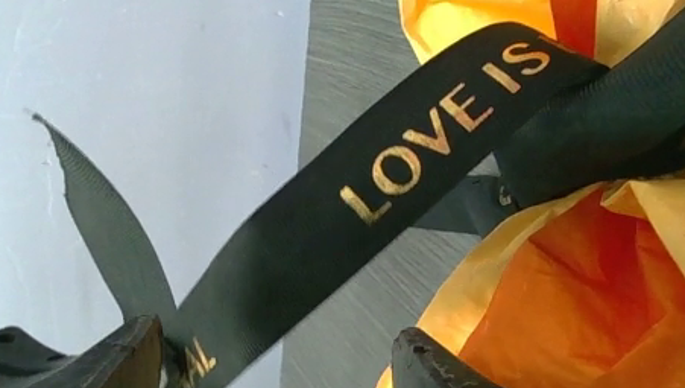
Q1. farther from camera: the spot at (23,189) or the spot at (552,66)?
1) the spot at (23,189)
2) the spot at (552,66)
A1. 1) the spot at (23,189)

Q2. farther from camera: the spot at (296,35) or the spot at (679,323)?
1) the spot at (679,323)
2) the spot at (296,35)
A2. 2) the spot at (296,35)

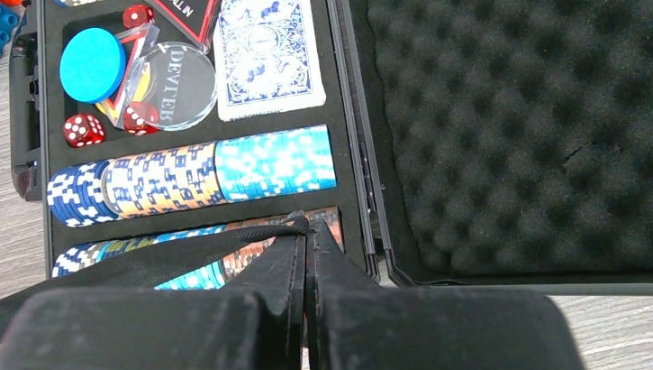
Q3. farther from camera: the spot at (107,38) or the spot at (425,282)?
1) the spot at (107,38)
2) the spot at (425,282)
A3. 1) the spot at (107,38)

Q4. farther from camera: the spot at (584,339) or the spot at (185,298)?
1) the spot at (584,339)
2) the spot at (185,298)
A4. 1) the spot at (584,339)

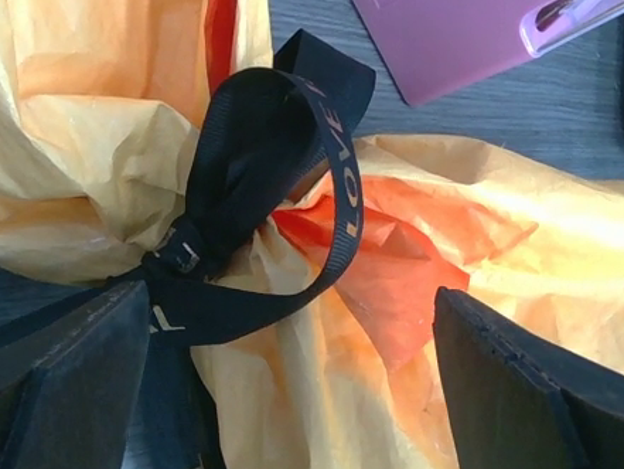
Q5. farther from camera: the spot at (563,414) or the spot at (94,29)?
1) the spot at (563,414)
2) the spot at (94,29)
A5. 2) the spot at (94,29)

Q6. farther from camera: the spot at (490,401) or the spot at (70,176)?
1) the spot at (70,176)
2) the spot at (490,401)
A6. 1) the spot at (70,176)

